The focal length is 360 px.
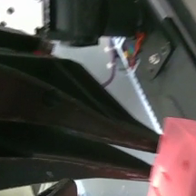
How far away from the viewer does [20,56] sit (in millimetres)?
170

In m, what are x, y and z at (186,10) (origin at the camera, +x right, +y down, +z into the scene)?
(0.113, -0.112, 0.456)

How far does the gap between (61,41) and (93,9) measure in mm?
57

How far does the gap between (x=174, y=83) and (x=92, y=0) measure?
0.490ft

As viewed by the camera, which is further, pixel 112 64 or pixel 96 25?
pixel 112 64

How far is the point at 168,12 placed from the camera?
0.488 meters

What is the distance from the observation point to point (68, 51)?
2.641 ft

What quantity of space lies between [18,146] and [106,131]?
41 mm

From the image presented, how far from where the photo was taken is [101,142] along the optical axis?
7.67 inches

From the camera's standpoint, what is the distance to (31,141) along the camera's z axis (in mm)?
175

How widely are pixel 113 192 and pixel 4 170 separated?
556 millimetres

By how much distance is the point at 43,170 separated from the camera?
0.564 ft

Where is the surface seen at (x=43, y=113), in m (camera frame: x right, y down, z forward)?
(-0.022, 0.007, 0.160)

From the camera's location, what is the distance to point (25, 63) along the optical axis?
0.174 m

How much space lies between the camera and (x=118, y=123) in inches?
7.25

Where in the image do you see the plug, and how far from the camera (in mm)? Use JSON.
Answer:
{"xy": [184, 192], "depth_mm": 138}

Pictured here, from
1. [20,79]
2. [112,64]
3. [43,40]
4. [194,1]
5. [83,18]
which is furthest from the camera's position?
[112,64]

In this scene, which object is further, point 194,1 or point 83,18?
point 83,18
